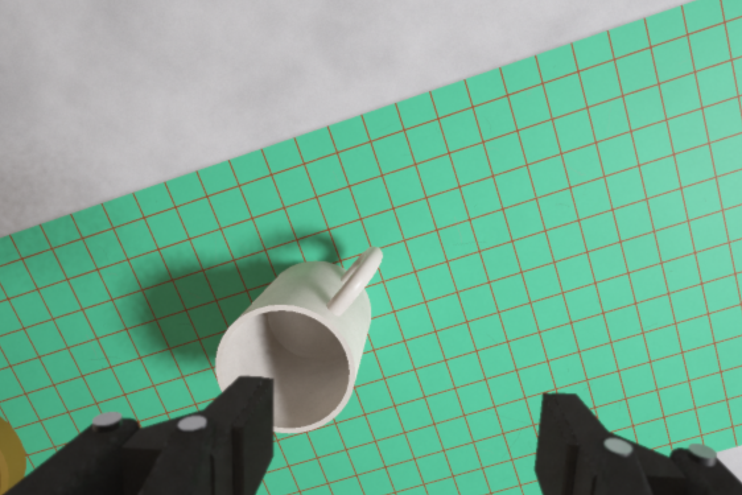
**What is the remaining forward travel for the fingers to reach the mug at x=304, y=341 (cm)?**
23.4 cm

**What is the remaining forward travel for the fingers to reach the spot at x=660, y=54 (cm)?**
23.2 cm

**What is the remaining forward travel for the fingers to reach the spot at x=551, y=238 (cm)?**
23.6 cm

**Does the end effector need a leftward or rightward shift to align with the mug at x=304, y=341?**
left

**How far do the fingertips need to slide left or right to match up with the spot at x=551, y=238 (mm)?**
91 mm right

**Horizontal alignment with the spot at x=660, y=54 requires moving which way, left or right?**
right

